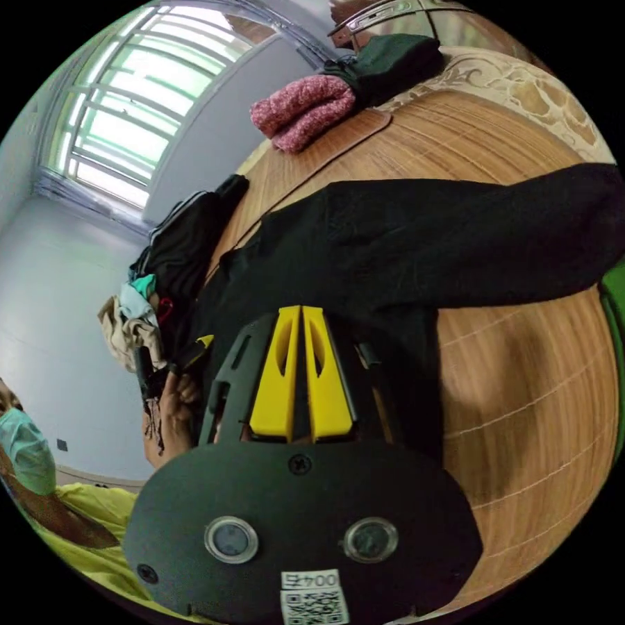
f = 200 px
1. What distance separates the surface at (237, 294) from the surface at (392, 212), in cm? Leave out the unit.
34.3
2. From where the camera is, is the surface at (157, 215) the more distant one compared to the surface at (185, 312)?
yes
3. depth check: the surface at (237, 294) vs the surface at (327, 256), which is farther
surface at (237, 294)
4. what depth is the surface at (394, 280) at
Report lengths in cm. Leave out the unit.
19.3
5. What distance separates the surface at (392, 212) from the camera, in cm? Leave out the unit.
21.4
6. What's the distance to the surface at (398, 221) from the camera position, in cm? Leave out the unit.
20.5
